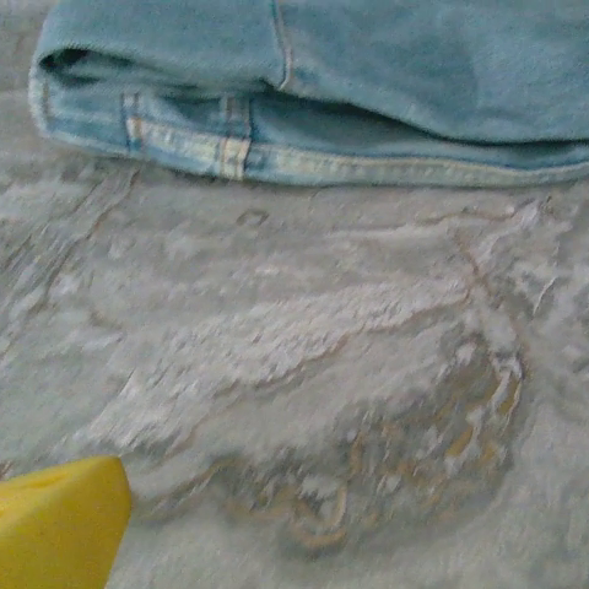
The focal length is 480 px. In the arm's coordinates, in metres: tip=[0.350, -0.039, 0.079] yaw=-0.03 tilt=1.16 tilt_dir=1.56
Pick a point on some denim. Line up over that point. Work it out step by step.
Denim: at (443, 92)
Where the gripper would land: (370, 552)
Offset right in the image ≈ 0.042 m
Offset up in the image ≈ 0.199 m
Image right, in the arm's axes = (cos(yaw), sin(yaw)) = (cos(-0.03), sin(-0.03)) = (1.000, -0.030)
Image up, in the arm's axes = (-sin(yaw), cos(yaw)) = (0.030, 1.000)
Move = offset right · image right + offset up · image up = 0.042 · (1.000, -0.030) + 0.199 · (0.030, 1.000) = (0.048, 0.198) m
Target = tip + move = (0.350, -0.039) + (0.048, 0.198) = (0.398, 0.159) m
Distance to move = √(0.048² + 0.198²) = 0.204 m
Already lined up (within 0.02 m)? 0.204 ≥ 0.02, so no
